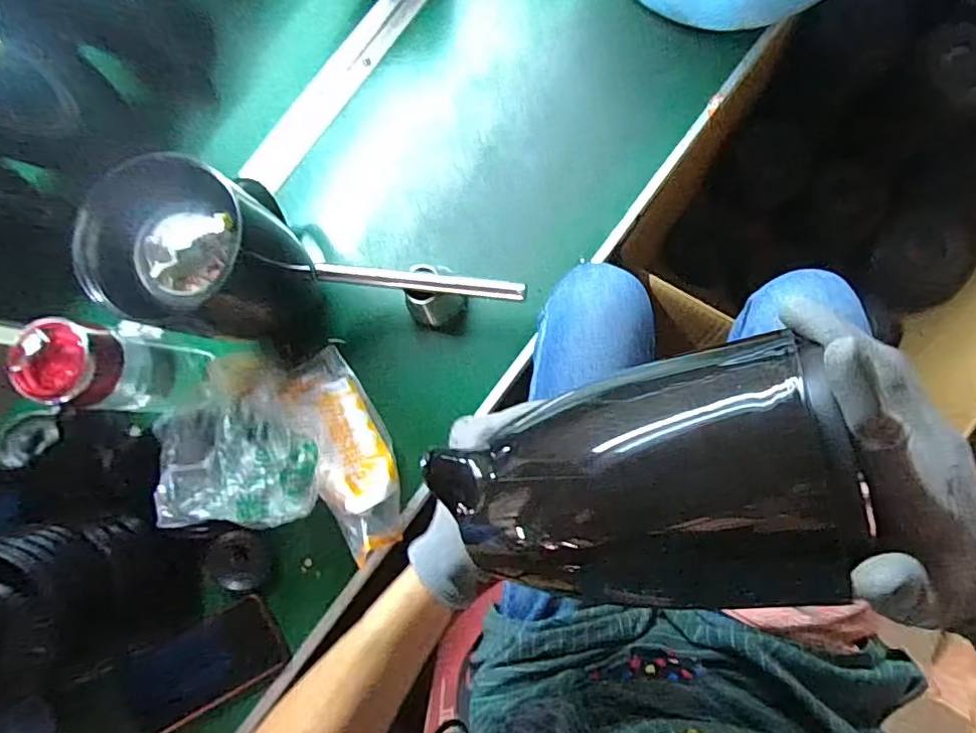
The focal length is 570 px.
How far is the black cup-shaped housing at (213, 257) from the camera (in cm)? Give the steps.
Opposite edges: (71, 241), (324, 295)
Physical size ≈ 22.7 cm
Size in pixels = √((324 − 71)² + (295 − 241)²) = 259 px
Depth = focal length × physical size / size in pixels = 570 × 22.7 / 259 = 50.0 cm
